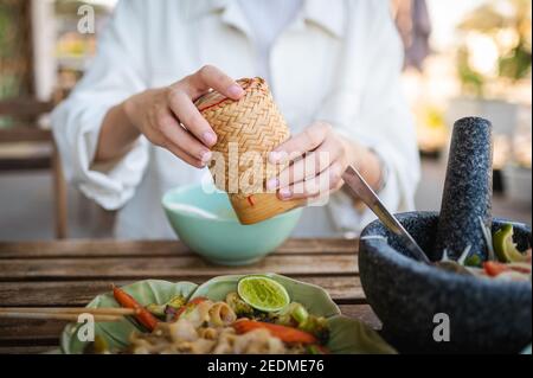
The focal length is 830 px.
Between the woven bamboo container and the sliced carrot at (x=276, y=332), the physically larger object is the woven bamboo container.
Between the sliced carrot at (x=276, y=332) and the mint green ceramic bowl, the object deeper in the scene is the mint green ceramic bowl.
